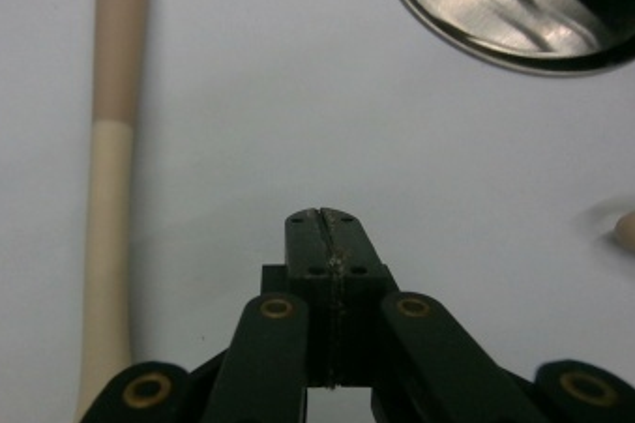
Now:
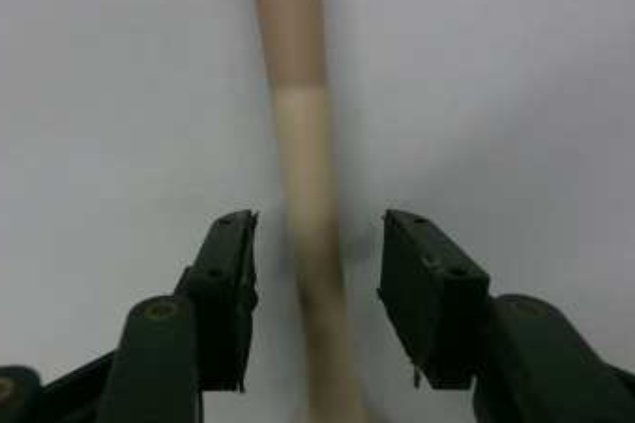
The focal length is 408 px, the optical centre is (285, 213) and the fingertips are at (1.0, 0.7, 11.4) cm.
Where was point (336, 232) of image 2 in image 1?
[133, 251]
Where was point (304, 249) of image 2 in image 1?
[95, 276]
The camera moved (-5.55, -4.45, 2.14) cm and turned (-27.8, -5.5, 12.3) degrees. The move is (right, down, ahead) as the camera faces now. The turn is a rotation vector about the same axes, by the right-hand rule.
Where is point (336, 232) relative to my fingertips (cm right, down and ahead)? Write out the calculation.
Match in image 1: (133, 251)
Lens distortion: small
Corrected for the turn = (133, 251) rotated by (27.8, 5.5, -12.3) degrees = (159, 77)
Shift in x = 159 - 336 = -177 px
Pixels from centre = 159 - 285 = -126 px
Depth = (focal length · move right - pixels from centre · move ahead) / shift = (408 · (-5.55) - (-126) · 2.14) / (-177) = (-2264.4 - (-269.64)) / (-177) = -1994.76 / (-177) = 11.3 cm
Right of the camera = (x - centre x) · depth / focal length = (336 - 285) · 11.3 / 408 = 1.4 cm
Down from the camera = (y - centre y) · depth / focal length = (232 - 213) · 11.3 / 408 = 0.5 cm
Offset = (right, down, depth) - fingertips = (1.4, 0.5, 11.3) - (1.0, 0.7, 11.4) = (0.4, -0.2, -0.1) cm
Would closing now pinch that exact spot? yes
